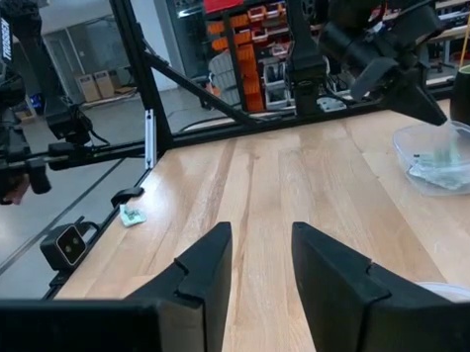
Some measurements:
Prompt: Is the round container at [459, 176] leftward or rightward of the gripper?
Response: right

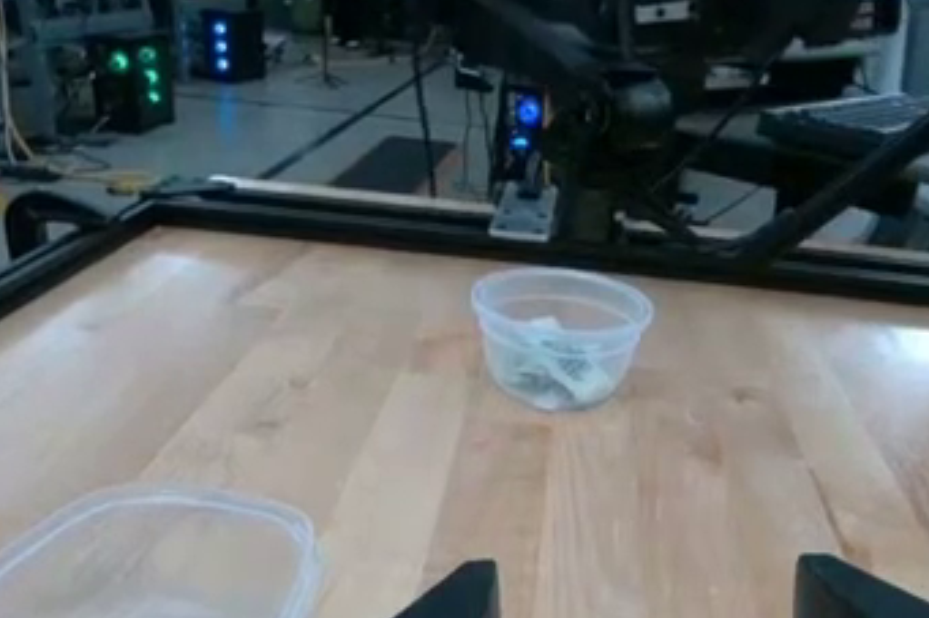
Prompt: Is the round container at [548, 336] leftward or rightward of the gripper?
Response: left

